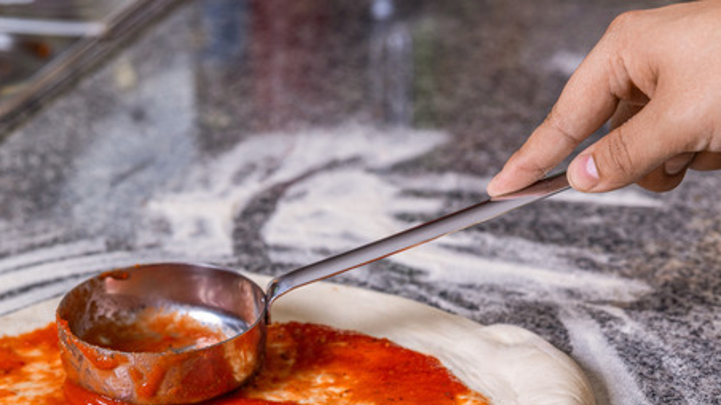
the ladle handle located at <413, 236> depth estimate:
72 cm.
